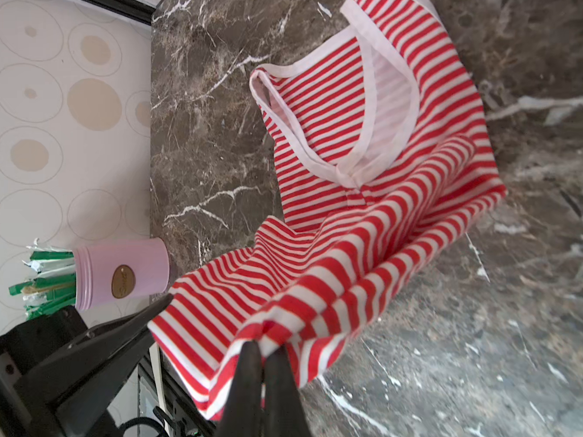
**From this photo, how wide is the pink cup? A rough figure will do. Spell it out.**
ninety-six millimetres

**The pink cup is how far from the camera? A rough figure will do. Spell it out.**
five hundred twelve millimetres

